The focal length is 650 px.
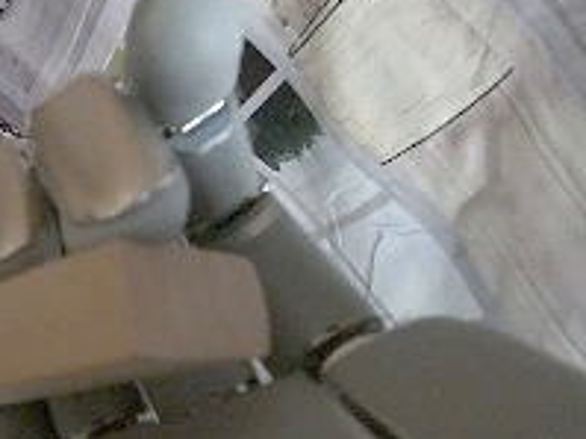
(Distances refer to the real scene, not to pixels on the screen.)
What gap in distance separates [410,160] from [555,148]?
0.093m

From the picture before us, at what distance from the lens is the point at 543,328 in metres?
0.558

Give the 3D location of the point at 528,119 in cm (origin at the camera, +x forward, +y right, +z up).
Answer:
(49.5, 13.0, 5.5)

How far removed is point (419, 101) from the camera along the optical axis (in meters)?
0.526

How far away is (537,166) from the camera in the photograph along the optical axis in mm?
505

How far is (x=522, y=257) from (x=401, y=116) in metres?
0.119

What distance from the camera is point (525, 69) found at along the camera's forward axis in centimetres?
48.2

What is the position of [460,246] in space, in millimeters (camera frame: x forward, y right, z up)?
(578, 112, -20)

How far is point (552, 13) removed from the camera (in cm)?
45.7

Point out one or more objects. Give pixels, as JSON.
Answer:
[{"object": "slat", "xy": [75, 334]}]

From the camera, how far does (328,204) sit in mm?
624

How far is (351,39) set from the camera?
51.6 cm

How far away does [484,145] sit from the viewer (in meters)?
0.524
